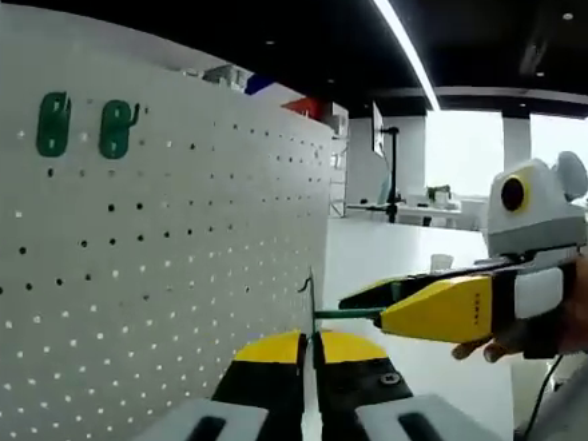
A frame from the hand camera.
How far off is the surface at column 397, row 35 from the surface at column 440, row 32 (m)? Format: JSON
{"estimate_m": 0.824}

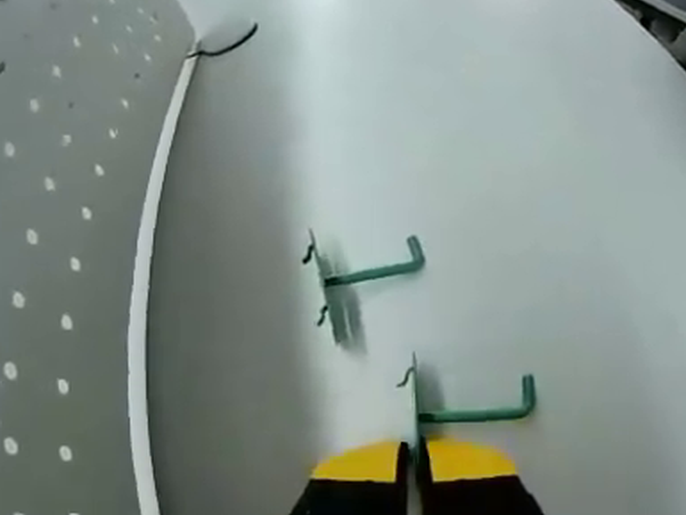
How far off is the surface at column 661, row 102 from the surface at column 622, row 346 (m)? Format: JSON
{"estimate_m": 0.155}

